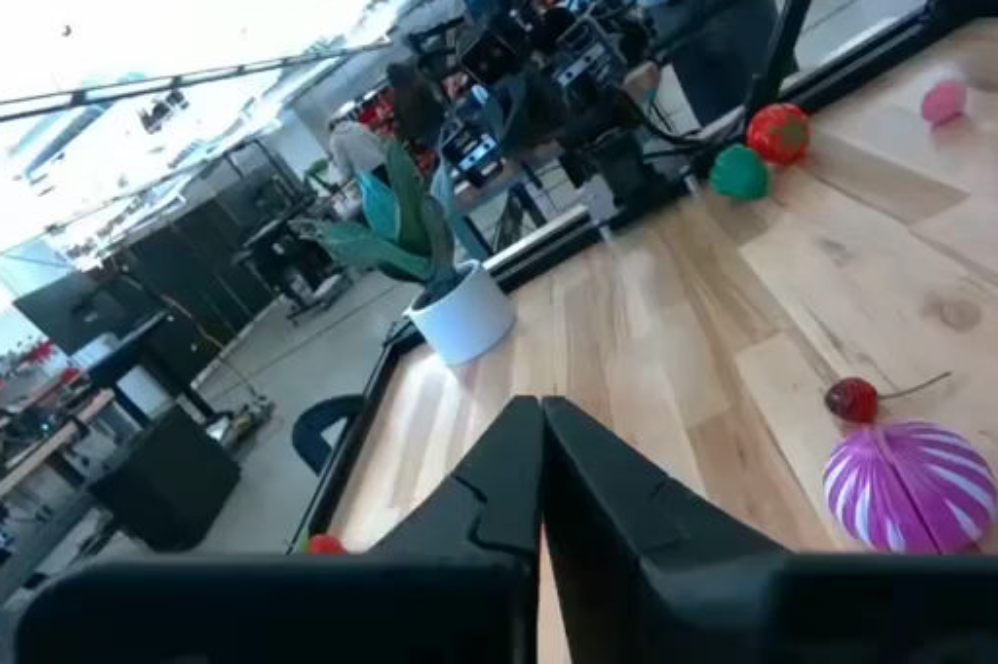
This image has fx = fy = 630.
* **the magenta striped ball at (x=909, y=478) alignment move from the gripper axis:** 13.6cm to the right, 7.2cm down
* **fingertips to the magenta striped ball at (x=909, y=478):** 17.9cm
